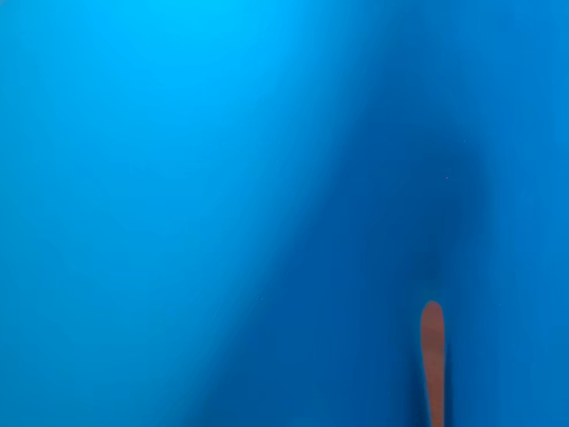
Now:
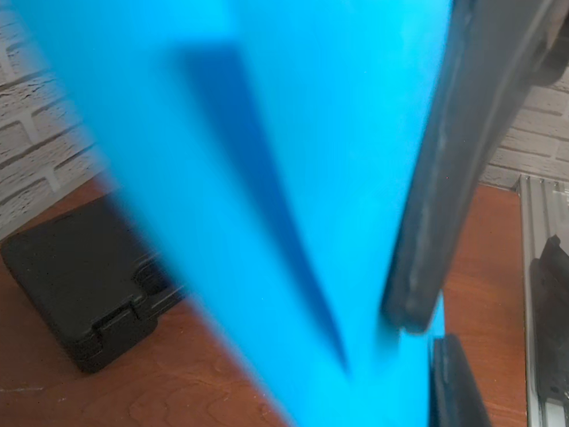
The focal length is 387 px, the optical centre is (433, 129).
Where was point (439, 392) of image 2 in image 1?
moved
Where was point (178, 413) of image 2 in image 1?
out of view
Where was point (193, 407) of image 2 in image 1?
out of view
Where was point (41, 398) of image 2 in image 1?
out of view
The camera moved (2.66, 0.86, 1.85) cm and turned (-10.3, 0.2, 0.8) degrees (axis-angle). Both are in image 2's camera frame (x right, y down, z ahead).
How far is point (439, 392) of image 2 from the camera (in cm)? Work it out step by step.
Match in image 1: it moved, so can't triangulate
Estimated depth: about 7.2 cm
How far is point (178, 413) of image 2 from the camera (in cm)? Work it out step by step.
Match in image 1: out of view, so can't triangulate
Estimated depth: about 38.4 cm
